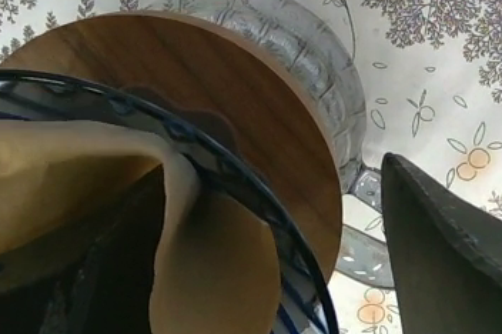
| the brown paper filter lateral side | left |
